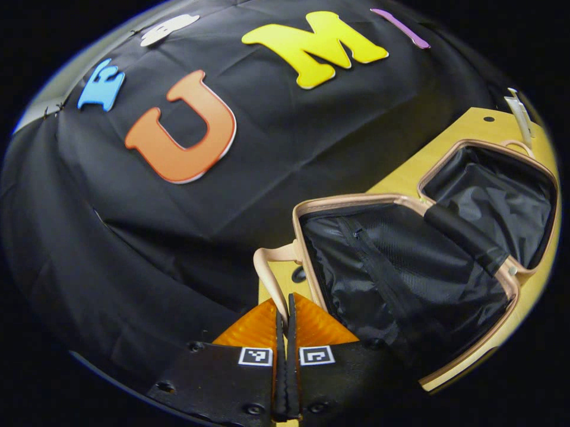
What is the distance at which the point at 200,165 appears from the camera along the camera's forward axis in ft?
1.410

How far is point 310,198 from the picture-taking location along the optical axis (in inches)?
19.63

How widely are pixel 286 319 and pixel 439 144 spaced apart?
2.153 ft

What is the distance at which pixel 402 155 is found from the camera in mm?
456

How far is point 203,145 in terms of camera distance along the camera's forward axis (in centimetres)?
40.9

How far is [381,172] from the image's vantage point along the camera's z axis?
479 millimetres

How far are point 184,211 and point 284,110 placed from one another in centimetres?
39.8

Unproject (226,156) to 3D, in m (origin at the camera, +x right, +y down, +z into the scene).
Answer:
(-0.144, -0.160, 0.428)

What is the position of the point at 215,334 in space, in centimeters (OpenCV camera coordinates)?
(-23.2, 45.3, 47.2)

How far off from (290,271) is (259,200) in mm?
222

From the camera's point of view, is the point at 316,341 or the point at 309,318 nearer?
the point at 316,341

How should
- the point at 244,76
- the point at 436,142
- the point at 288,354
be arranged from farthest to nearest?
the point at 436,142 > the point at 244,76 > the point at 288,354

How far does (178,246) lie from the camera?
0.500m

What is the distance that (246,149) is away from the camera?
42.6cm

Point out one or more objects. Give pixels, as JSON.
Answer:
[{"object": "suitcase", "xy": [413, 261]}]

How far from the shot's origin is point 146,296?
0.385 m

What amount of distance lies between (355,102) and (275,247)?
0.523 metres
